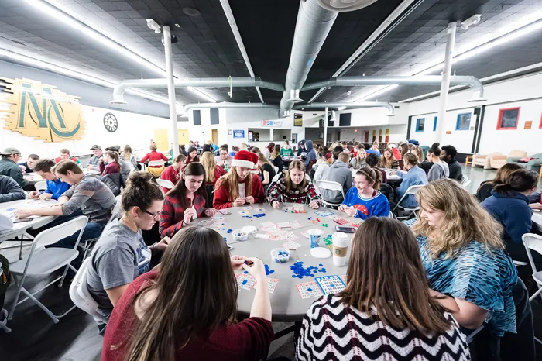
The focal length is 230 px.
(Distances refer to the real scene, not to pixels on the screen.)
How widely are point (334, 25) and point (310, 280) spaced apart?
541 centimetres

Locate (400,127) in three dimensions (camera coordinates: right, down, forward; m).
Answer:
(9.32, -3.81, 16.50)

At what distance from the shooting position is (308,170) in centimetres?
807

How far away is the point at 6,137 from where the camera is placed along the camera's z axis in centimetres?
639

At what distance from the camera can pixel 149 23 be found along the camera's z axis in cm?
464

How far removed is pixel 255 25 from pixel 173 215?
4.56 m

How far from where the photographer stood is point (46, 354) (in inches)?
71.5

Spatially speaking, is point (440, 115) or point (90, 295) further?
point (440, 115)

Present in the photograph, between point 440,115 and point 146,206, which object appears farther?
point 440,115

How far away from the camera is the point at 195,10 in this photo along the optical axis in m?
4.28

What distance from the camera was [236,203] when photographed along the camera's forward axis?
2.72 m

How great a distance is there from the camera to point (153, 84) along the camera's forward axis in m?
7.98

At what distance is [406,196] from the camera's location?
13.3ft

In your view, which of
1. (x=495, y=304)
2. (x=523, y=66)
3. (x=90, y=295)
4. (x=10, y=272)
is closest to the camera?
(x=495, y=304)

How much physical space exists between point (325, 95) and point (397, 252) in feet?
43.2

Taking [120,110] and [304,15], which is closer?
[304,15]

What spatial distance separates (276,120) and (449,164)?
11937mm

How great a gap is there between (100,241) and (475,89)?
12.0m

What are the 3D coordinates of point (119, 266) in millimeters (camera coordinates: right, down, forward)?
(-809, 461, 1227)

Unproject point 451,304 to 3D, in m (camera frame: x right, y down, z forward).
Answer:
(0.87, 0.59, 1.10)

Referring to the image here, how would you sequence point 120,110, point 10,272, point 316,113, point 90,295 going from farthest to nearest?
1. point 316,113
2. point 120,110
3. point 10,272
4. point 90,295

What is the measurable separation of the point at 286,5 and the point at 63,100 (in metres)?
8.32

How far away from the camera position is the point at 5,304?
233 centimetres
